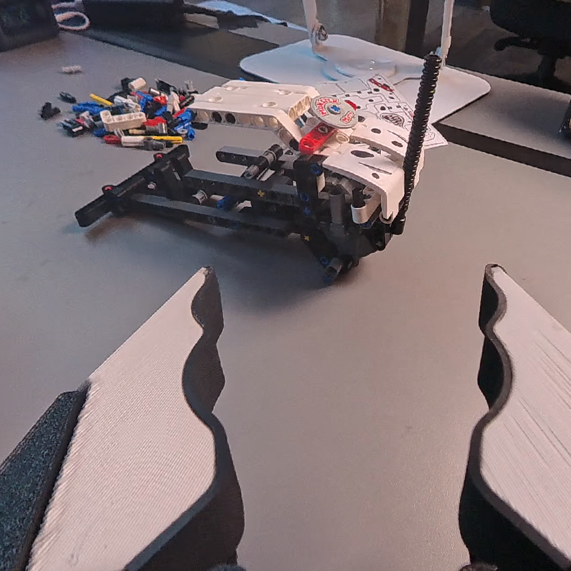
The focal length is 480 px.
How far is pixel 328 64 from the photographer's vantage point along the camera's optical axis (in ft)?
1.68

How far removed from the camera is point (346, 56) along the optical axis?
524 millimetres

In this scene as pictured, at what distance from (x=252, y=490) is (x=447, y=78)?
1.522 feet

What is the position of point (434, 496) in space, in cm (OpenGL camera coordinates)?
(6.0, -8.3, -17.6)

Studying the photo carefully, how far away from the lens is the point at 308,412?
0.686 ft

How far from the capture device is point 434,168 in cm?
36.6

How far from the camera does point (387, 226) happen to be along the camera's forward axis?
25.2 cm

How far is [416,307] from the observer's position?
25.4cm

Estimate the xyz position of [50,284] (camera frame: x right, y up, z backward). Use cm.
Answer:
(-12.1, -0.1, -28.2)

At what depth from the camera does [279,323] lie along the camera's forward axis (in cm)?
25.1

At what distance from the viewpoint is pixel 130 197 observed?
1.073 ft

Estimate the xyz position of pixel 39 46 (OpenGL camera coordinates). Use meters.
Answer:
(-0.245, 0.245, -0.566)

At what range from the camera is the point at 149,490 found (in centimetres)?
7.2
